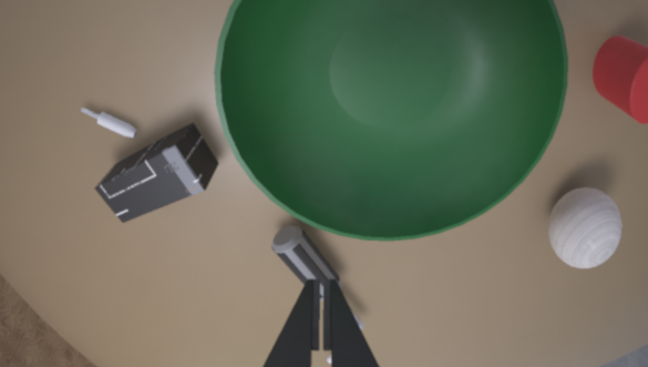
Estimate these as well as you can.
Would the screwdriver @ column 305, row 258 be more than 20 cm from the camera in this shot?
yes
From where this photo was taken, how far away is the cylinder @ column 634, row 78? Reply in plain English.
Roughly 13.5 cm from the viewpoint.
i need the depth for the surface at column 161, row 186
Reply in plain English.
19.9 cm or so.
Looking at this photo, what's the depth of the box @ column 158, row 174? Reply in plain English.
The box @ column 158, row 174 sits about 19.4 cm away.
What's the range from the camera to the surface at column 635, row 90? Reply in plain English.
13.8 cm from the camera.
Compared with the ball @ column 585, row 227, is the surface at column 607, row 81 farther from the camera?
no
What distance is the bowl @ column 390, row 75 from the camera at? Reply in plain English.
Roughly 18.6 cm from the viewpoint.
